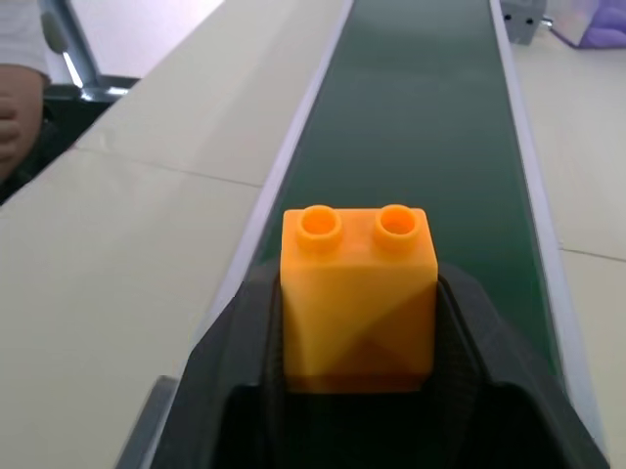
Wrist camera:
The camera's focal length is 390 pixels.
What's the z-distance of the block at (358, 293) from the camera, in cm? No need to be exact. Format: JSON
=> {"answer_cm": 8}
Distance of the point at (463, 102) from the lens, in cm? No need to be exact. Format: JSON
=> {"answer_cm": 16}
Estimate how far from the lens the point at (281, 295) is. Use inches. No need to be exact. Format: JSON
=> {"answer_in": 3}
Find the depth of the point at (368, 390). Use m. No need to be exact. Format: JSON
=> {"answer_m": 0.08}
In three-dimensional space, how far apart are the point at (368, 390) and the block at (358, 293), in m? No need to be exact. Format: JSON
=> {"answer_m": 0.02}
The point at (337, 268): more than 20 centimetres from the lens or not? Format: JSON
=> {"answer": false}
